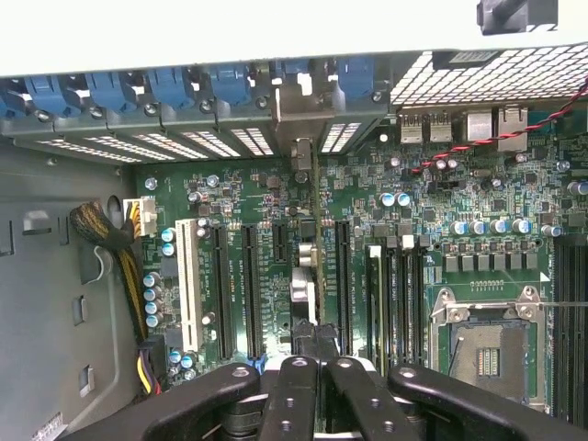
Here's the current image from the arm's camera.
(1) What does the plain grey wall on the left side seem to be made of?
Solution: Painted sheet metal
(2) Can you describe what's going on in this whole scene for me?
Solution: The inside of an open computer case is shown, with a green circuit board full of slots, capacitors and connectors. Black gripper fingers reach in from the bottom toward a narrow upright card seen edge-on in the middle. A row of blue clips runs along the upper left, and a processor socket sits at the lower right.
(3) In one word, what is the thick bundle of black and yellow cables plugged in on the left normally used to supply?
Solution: Power
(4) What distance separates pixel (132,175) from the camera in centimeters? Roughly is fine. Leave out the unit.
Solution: 24
